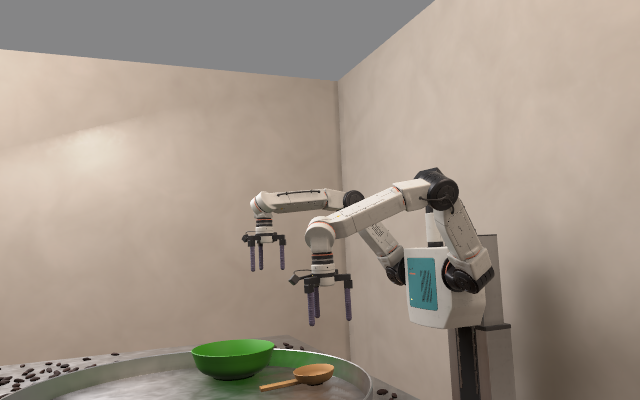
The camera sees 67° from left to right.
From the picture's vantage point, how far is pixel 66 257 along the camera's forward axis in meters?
3.01

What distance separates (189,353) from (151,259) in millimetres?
1669

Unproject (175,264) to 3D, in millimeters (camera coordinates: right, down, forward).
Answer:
(-964, 430, 3245)

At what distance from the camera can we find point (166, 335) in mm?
3178

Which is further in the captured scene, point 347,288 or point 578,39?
point 578,39

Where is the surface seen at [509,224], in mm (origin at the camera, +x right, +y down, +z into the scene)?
(825, 107, 2119)

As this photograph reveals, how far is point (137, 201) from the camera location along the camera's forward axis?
3200 millimetres

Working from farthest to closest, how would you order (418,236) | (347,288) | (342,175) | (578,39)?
(342,175) > (418,236) > (578,39) > (347,288)

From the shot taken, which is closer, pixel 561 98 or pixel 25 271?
pixel 561 98

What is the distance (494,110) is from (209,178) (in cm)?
197.6

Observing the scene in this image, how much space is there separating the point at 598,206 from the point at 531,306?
1.697 feet

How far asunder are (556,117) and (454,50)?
2.519 ft

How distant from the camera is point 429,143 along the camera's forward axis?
8.782ft

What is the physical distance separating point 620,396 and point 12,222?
3.19m

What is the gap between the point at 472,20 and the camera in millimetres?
2341

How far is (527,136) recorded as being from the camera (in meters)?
2.02

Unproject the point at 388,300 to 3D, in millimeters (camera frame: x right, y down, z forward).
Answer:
(437, 641, 3103)

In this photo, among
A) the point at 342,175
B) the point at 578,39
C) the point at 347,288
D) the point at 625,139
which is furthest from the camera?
the point at 342,175

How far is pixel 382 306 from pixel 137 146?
6.344 ft

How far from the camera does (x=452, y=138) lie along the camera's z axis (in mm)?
2487

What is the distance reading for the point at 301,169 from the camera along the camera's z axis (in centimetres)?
364.8

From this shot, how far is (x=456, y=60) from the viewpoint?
245.5 cm

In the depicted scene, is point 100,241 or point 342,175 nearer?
point 100,241
